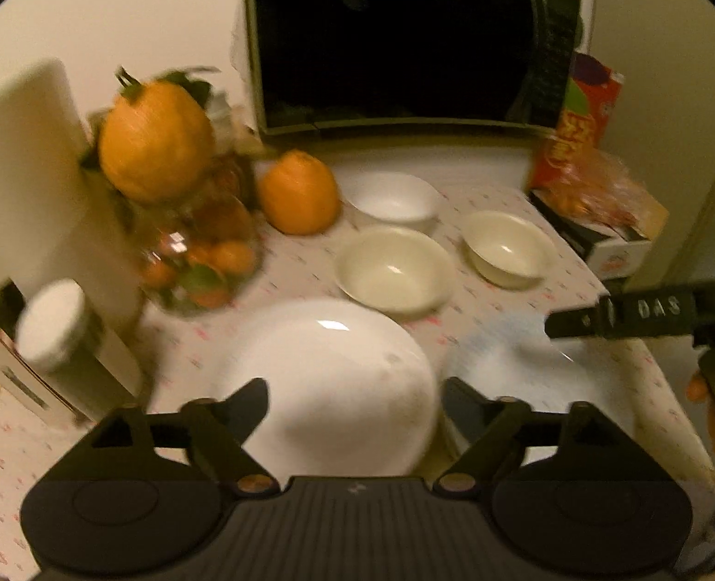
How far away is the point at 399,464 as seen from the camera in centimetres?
21.2

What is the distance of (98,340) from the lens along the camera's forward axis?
0.616 feet

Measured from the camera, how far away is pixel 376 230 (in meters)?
0.350

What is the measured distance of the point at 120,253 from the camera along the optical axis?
27.4 centimetres

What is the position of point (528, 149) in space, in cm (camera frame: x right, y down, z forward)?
(30.0, -24.9, 51.0)

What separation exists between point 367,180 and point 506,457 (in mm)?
394

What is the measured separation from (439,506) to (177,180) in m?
0.257

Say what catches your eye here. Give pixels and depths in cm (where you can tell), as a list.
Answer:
- lidded jar [59, 332]
- plain white plate [331, 382]: 27.2 cm
- white appliance [31, 175]
- cherry-print tablecloth [285, 272]: 36.2 cm
- microwave [396, 59]: 32.4 cm

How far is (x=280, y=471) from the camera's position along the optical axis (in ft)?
0.719

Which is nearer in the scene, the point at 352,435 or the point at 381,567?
the point at 381,567

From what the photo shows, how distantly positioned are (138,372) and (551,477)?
29.1cm

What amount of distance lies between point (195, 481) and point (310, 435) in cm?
20.1

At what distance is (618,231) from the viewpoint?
598mm

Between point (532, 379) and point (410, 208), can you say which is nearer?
point (532, 379)

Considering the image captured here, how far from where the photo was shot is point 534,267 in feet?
1.206

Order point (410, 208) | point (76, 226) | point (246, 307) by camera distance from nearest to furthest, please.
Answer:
1. point (76, 226)
2. point (246, 307)
3. point (410, 208)

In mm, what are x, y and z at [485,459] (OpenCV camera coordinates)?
(29, 38, 67)

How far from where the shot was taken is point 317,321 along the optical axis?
0.968 ft
